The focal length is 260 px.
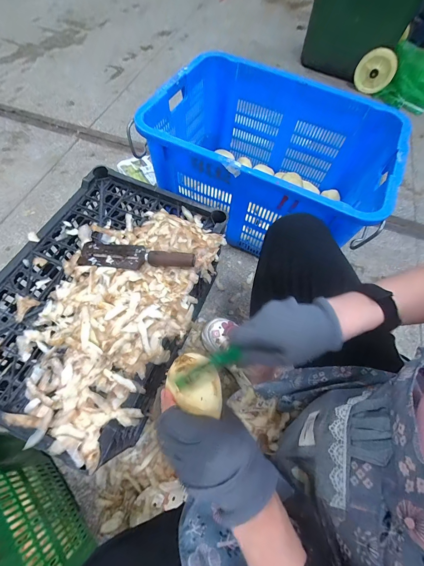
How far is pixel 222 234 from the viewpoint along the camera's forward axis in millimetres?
576

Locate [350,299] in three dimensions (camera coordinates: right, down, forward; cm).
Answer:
(16.4, 2.0, 30.4)

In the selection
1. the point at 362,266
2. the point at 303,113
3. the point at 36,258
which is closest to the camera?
the point at 36,258

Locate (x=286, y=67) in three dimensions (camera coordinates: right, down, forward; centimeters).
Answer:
(37.8, -109.4, 129.9)

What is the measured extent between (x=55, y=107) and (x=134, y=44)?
57.5 centimetres

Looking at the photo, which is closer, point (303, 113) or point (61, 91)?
point (303, 113)

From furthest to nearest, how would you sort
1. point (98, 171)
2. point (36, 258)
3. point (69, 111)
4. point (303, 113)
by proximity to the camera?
point (69, 111), point (303, 113), point (98, 171), point (36, 258)

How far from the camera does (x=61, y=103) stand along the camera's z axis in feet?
3.897

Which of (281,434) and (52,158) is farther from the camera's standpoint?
(52,158)

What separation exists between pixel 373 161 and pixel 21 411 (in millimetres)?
1063

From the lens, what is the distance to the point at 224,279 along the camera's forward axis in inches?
33.85

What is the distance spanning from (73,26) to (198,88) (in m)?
1.291

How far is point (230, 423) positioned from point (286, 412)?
22.7 centimetres

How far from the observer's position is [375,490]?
27.6 cm

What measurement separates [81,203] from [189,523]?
2.119 feet

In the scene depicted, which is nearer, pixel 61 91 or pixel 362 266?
pixel 362 266

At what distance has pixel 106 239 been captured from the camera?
57.2cm

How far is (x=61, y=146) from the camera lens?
1.075m

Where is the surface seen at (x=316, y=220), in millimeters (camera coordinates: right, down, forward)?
(186, -110, 455)

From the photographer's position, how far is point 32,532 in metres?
0.406

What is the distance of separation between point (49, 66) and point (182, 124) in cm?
99.2

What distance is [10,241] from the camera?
0.874 metres

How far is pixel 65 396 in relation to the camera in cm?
42.1
